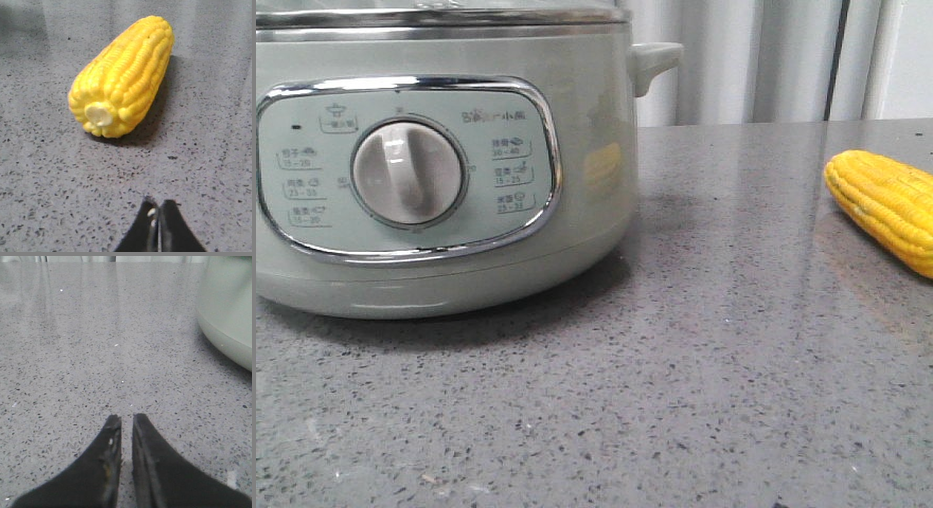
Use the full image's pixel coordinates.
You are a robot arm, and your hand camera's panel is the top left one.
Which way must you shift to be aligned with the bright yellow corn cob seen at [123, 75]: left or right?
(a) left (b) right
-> (a) left
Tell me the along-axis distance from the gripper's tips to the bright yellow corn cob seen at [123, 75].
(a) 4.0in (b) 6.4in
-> (a) 4.0in
